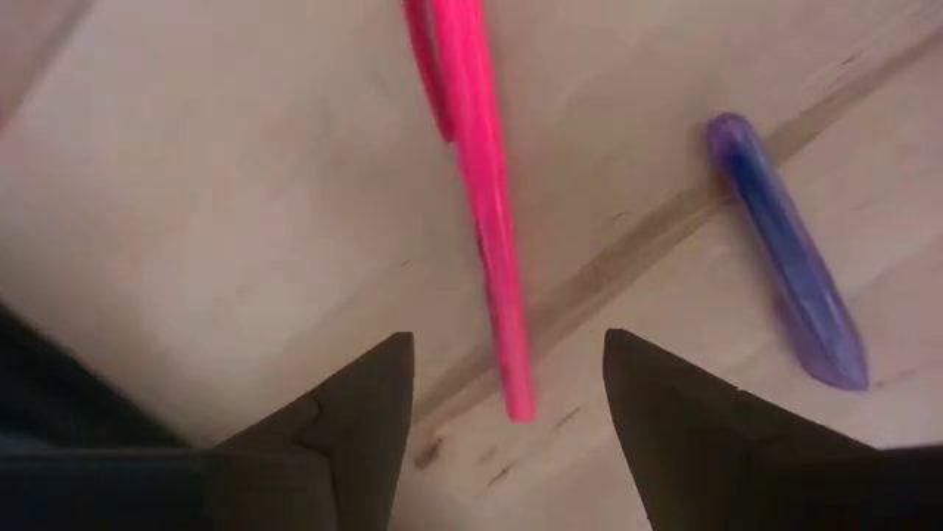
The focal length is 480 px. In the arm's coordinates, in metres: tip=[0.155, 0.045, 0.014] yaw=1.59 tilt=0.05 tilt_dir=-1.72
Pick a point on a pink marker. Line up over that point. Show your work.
Pink marker: at (482, 207)
Spot straight below the gripper: (509, 304)
Error right in the picture ≈ -0.007 m
Error up in the picture ≈ 0.027 m
Picture right, in the arm's axes = (cos(yaw), sin(yaw)) = (cos(1.59), sin(1.59)) = (-0.019, 1.000)
Picture up, in the arm's axes = (-sin(yaw), cos(yaw)) = (-1.000, -0.019)
Move = error right * picture right + error up * picture up = -0.007 * (-0.019, 1.000) + 0.027 * (-1.000, -0.019) = (-0.027, -0.008) m
New position = tip + move = (0.155, 0.045) + (-0.027, -0.008) = (0.128, 0.037) m
Distance to move = sqrt((-0.027)^2 + (-0.008)^2) = 0.028 m
Lined up to begin with (within 0.02 m)? 0.028 >= 0.02, so no
